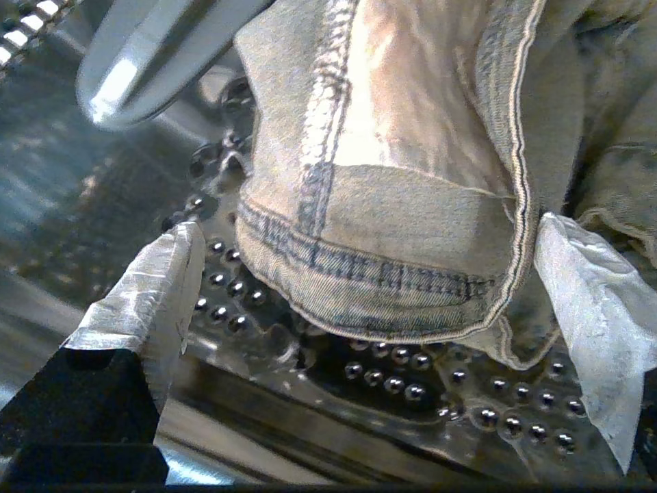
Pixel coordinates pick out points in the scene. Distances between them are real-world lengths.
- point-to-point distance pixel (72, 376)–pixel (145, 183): 18.3 cm
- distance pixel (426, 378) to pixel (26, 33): 25.6 cm
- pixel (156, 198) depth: 23.5 cm
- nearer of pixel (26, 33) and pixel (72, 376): pixel (72, 376)
